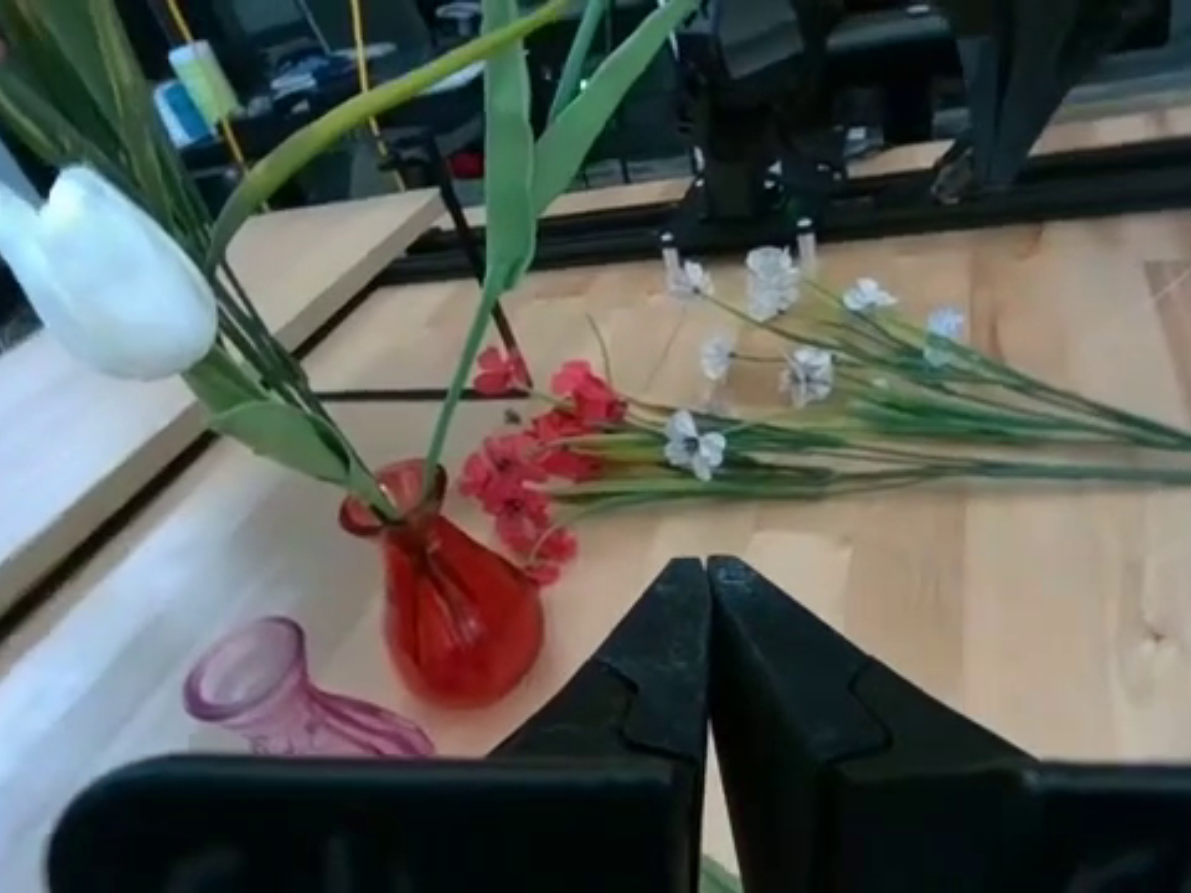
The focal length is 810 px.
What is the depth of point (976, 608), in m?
0.323
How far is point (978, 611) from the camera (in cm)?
32.2
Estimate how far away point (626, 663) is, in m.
0.073
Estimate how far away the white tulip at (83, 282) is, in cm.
16.9
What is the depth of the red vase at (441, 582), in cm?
33.1
